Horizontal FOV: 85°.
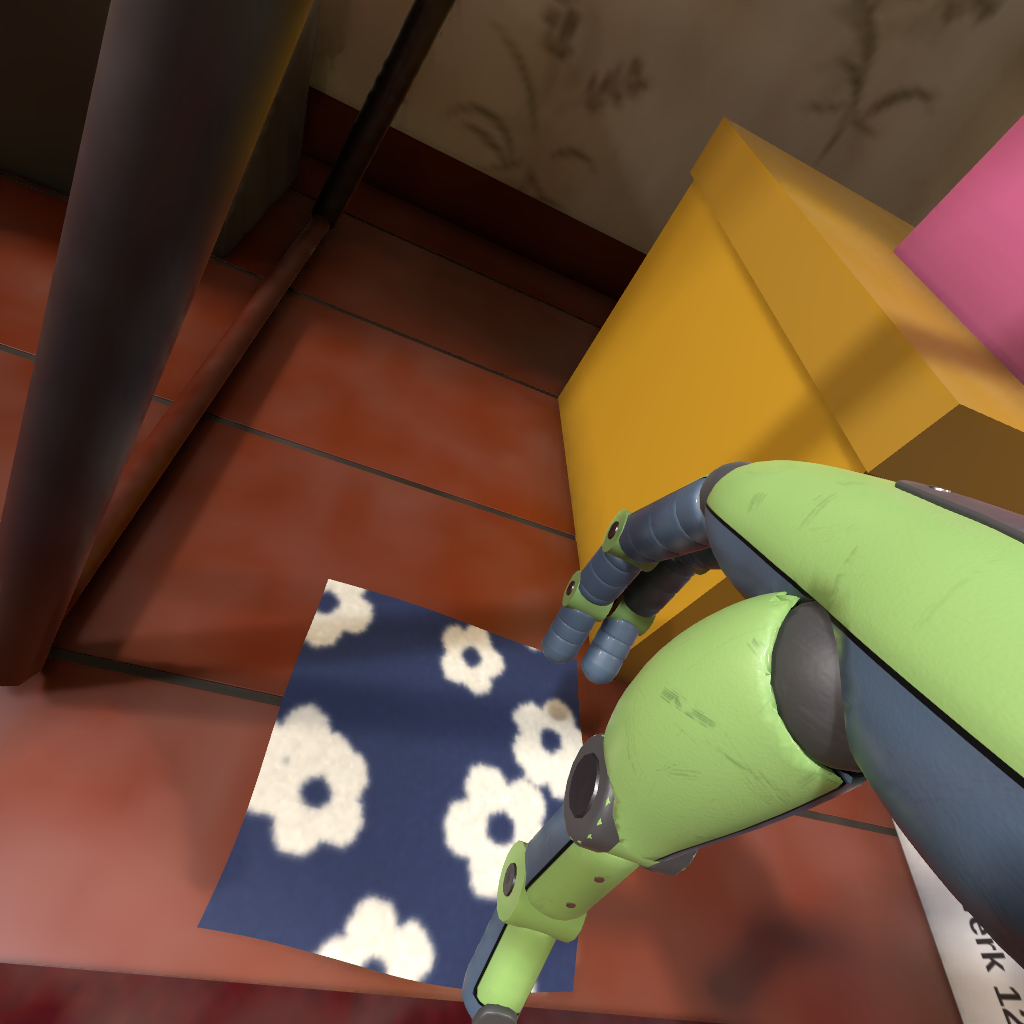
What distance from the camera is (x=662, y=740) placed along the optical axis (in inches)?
3.37

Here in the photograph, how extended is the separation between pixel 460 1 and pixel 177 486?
1.536 feet

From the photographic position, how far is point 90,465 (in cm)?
12.7

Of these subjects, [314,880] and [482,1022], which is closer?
[482,1022]

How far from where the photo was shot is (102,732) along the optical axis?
0.22m

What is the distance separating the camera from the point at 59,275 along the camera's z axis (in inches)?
3.80

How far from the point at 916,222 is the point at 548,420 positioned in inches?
18.01

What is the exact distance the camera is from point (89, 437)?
0.12 meters

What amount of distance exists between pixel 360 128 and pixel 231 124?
0.41 m

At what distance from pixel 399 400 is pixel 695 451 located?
0.21 m

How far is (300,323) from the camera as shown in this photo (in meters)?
0.40

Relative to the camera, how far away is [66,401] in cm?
11.2

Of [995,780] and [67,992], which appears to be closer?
[995,780]

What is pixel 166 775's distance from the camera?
0.22m

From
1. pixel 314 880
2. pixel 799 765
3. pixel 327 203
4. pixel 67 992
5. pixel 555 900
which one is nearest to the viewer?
pixel 799 765

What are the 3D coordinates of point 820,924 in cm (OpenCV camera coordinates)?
(16.0, 21.4, 28.9)

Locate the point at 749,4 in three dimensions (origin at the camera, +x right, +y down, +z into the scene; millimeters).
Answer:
(194, -415, 456)

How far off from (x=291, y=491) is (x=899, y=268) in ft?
1.07

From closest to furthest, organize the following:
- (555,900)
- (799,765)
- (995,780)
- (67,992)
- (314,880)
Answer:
1. (995,780)
2. (799,765)
3. (555,900)
4. (67,992)
5. (314,880)

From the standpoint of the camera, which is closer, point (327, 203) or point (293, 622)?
point (293, 622)

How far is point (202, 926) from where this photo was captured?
194 millimetres

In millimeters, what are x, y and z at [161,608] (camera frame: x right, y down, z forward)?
(-158, 44, 251)

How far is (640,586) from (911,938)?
290 millimetres
